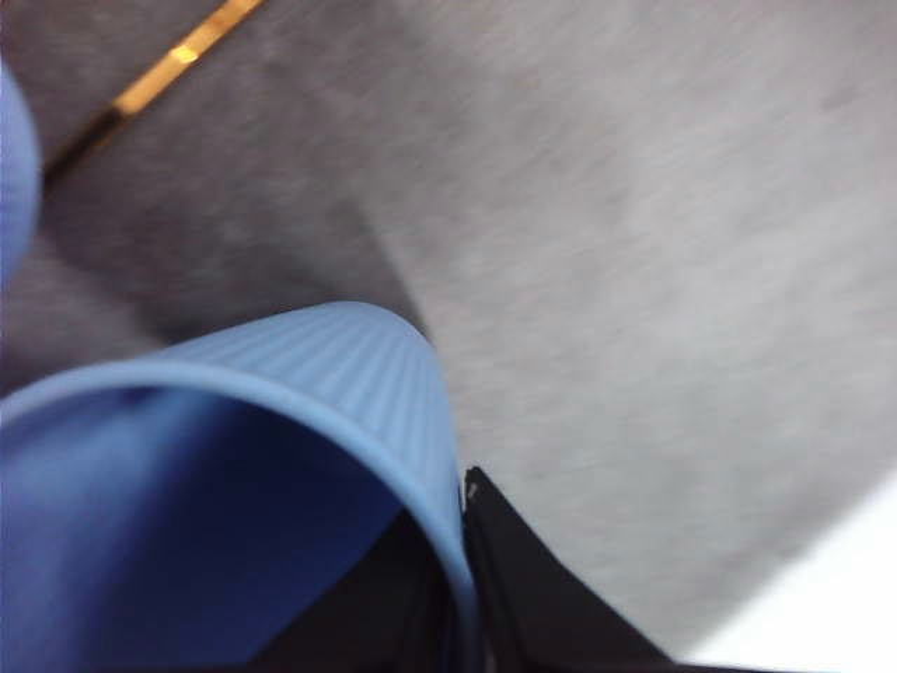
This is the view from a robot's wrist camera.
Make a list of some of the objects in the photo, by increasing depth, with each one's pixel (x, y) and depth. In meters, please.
1. blue object: [20, 177]; 0.136 m
2. gold metal strip: [145, 90]; 0.179 m

